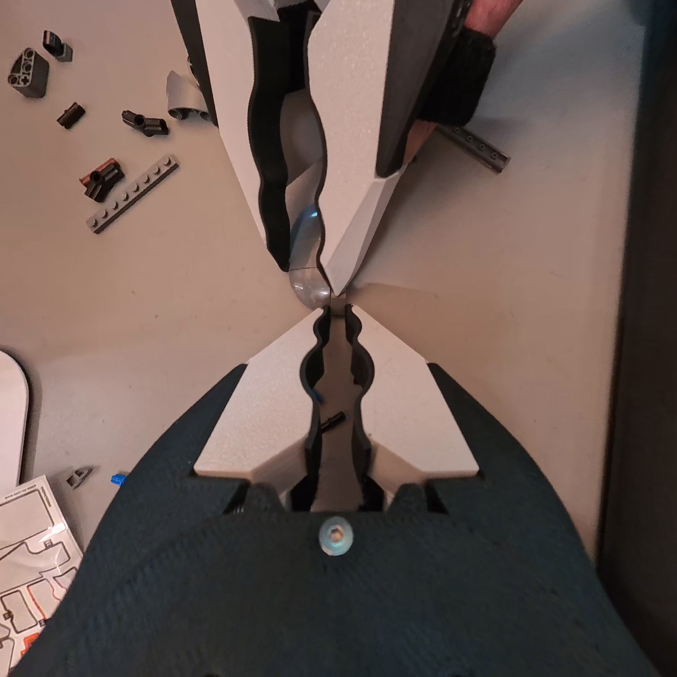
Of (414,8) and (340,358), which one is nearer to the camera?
(414,8)

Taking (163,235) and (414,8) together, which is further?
(163,235)

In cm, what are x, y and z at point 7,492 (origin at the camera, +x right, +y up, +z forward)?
(-19.3, -9.0, 16.6)

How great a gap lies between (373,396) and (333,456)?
9.2cm

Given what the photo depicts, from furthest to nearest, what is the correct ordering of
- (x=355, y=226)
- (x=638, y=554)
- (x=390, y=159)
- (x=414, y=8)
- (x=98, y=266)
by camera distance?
(x=98, y=266) > (x=638, y=554) > (x=355, y=226) > (x=390, y=159) > (x=414, y=8)

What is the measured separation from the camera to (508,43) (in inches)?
6.09

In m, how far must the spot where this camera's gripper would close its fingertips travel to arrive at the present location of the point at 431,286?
0.053

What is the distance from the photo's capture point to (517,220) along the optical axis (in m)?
0.153

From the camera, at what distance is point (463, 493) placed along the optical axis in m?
0.059

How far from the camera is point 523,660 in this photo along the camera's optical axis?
1.46 inches

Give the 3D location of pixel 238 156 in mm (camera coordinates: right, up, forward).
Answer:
(-41, 74, 115)

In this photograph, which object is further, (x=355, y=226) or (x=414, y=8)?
(x=355, y=226)

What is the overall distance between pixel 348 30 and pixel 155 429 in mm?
195

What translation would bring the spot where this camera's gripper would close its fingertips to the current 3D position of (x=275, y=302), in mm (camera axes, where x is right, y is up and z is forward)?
(-36, 5, 11)

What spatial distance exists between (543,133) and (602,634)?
0.203 metres

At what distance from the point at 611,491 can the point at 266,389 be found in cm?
17.9

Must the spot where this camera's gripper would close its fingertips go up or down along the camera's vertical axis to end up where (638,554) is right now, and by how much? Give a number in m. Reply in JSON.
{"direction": "down", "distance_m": 0.117}

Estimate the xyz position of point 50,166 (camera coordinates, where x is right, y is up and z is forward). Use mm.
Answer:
(-176, 105, 173)

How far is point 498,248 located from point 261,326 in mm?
138

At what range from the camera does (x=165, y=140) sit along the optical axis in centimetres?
16.8

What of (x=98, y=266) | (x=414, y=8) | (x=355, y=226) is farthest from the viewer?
(x=98, y=266)

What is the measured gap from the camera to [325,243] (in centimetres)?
11.6

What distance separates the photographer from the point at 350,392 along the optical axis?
6.25 inches

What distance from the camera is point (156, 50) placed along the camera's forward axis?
0.169 meters

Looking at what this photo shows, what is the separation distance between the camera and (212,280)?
16.5 cm

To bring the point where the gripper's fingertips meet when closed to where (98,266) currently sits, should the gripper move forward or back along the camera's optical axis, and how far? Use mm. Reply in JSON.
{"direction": "forward", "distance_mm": 18}

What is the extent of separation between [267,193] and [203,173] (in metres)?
0.075
